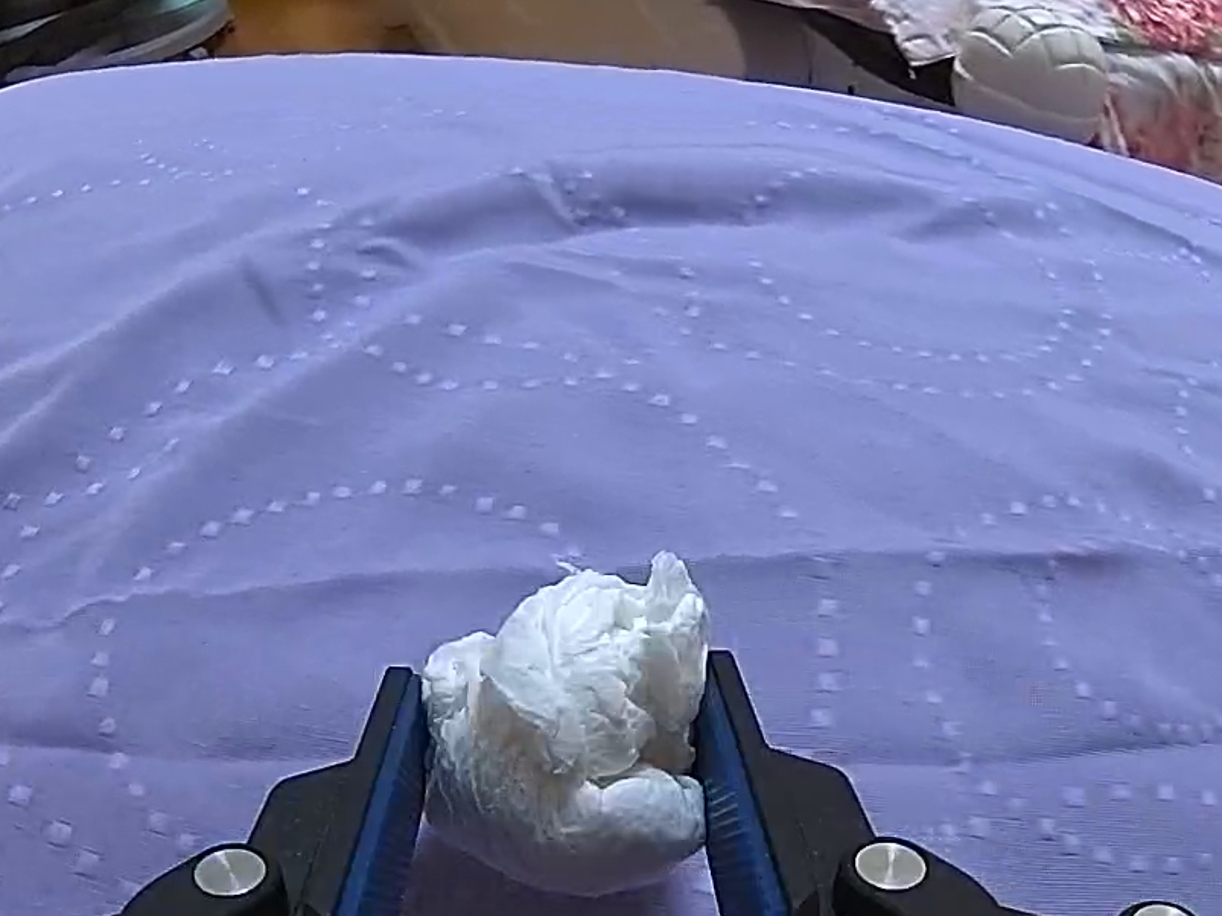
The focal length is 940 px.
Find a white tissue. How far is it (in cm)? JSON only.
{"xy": [563, 720], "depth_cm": 9.7}
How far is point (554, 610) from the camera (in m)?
0.106
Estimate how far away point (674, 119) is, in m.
0.302
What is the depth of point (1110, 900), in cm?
12.6
